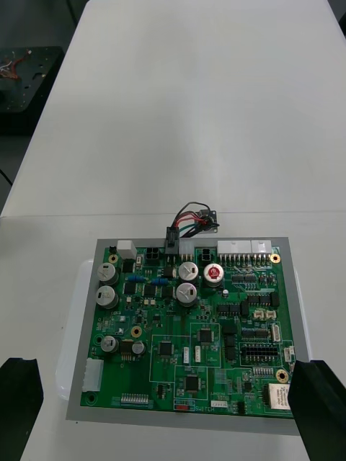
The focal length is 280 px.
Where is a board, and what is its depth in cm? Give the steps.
Location: (241, 343)
Endpoints: (93, 322), (291, 333)
Apparent size = √((291 − 93)² + (333 − 322)²) = 198 px
True size ≈ 17.4 cm
Distance = focal length × true size ÷ apparent size = 280 × 17.4 ÷ 198 = 24.6 cm
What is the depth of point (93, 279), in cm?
27.8
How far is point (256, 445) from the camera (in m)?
0.309
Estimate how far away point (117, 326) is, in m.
0.257
